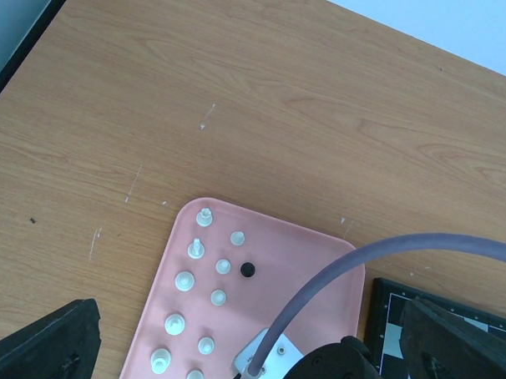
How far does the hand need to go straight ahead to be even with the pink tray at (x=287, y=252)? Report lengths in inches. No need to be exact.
Around 9 in to go.
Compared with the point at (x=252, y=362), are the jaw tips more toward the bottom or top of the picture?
The jaw tips are nearer the top of the picture than the point at (x=252, y=362).
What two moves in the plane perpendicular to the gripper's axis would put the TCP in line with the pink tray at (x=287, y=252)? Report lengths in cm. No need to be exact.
Go 4 cm to the right and 14 cm down.
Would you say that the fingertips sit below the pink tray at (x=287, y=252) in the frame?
Yes.
